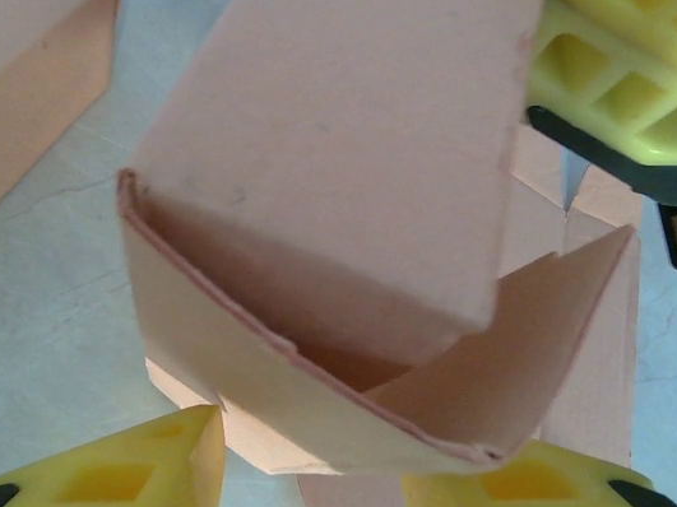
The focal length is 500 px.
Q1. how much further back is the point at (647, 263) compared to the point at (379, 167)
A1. 0.213 m

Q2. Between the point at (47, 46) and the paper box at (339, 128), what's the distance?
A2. 0.092 m

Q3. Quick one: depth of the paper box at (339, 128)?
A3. 0.055 m

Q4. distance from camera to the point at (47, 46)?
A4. 0.108 m

